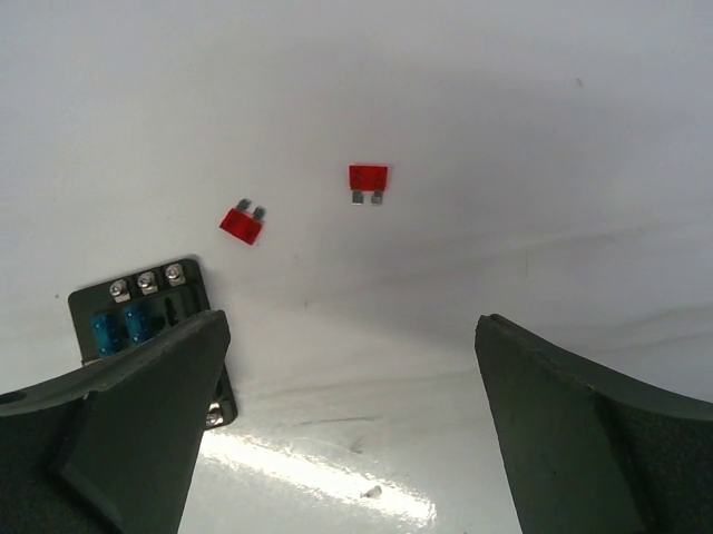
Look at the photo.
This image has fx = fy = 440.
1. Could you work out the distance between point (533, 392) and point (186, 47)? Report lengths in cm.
around 23.2 cm
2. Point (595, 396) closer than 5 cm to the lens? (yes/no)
no
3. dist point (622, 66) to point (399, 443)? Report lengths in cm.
around 21.3 cm
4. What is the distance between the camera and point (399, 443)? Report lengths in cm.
around 21.3 cm
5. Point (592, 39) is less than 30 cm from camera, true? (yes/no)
yes
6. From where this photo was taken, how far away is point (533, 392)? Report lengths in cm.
around 10.3 cm
